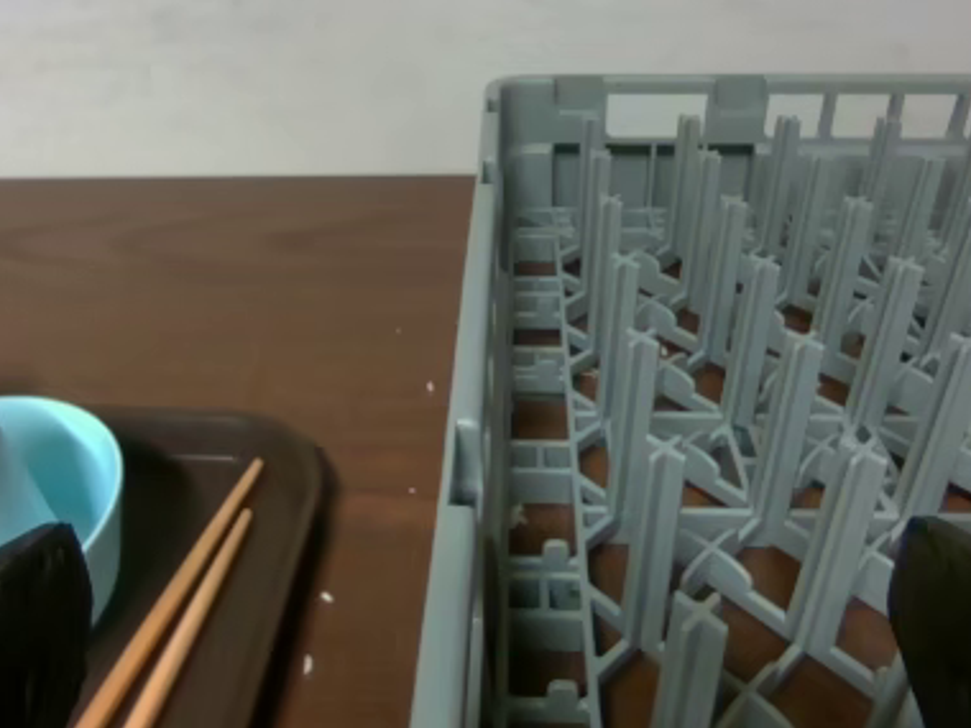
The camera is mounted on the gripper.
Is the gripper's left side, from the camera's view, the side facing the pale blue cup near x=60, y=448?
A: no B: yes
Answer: B
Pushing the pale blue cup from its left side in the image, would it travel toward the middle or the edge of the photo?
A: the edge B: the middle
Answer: B
